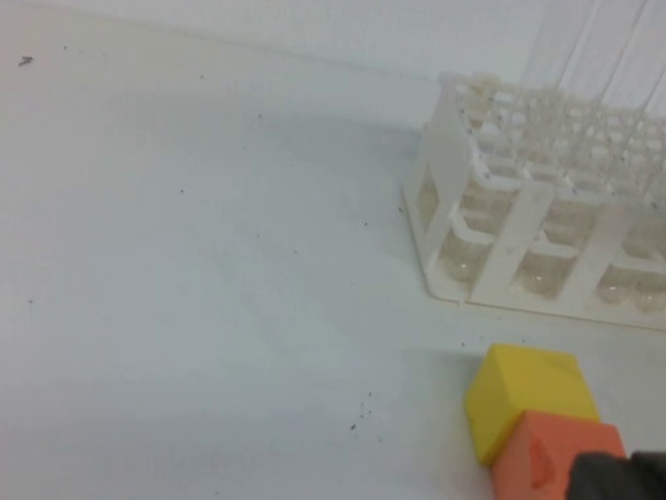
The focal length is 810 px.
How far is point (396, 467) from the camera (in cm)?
31.7
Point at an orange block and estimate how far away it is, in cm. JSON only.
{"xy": [532, 464], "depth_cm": 29.1}
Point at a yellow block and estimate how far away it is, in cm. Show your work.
Pixel: (520, 378)
Edges: (467, 414), (579, 369)
Span in pixels = sqrt((579 - 467)^2 + (414 - 369)^2) = 121 px
Physical span ≈ 4.9 cm
Distance = focal length * physical span / span in pixels = 810 * 4.9 / 121 = 32.8 cm
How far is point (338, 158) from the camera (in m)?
0.507
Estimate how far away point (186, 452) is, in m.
0.298
